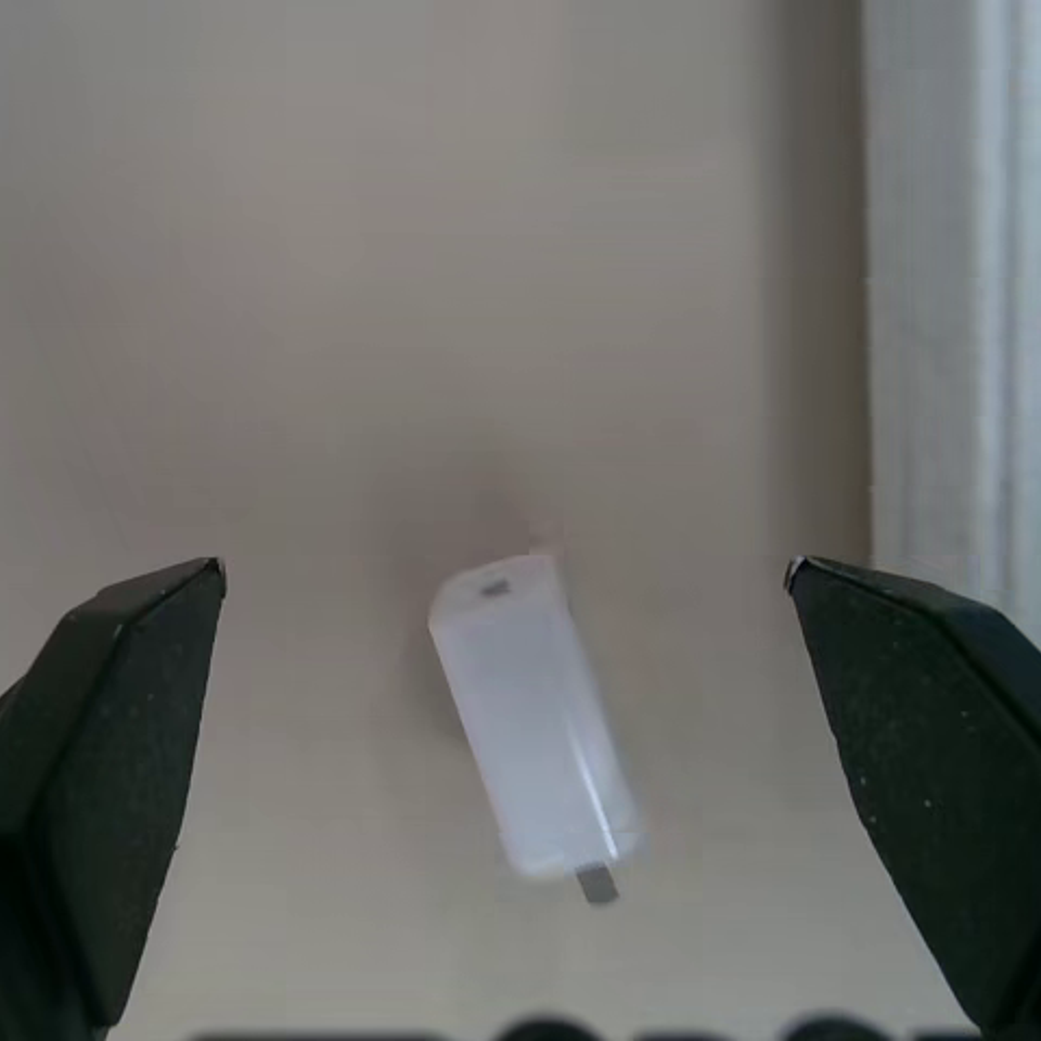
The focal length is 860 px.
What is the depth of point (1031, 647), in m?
0.072
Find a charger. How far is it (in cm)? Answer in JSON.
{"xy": [532, 714], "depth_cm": 13.4}
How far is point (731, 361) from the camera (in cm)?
15.2
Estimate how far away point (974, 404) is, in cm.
11.2
